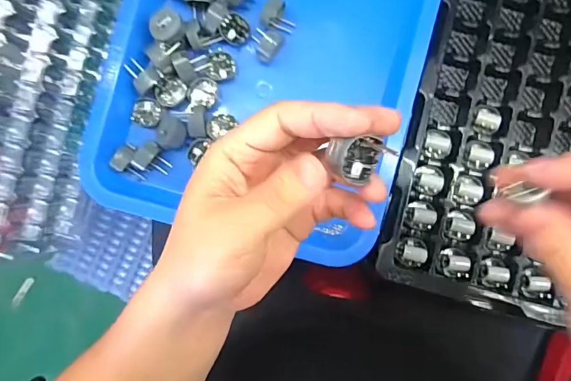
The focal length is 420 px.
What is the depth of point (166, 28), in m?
0.351
